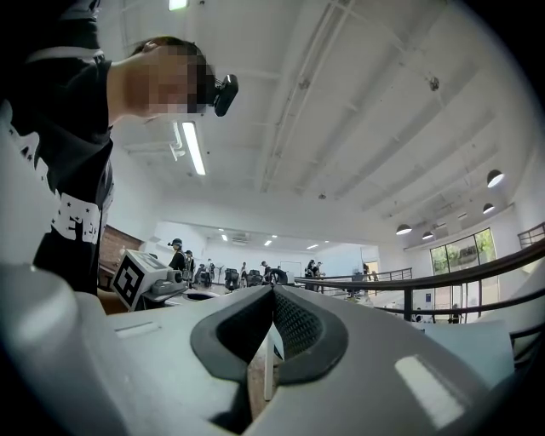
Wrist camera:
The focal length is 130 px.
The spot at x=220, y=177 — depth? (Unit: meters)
3.48
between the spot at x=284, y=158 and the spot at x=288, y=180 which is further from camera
spot at x=288, y=180
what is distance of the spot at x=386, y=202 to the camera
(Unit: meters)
3.95
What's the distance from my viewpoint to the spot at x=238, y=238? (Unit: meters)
5.09
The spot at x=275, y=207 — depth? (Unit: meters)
3.95
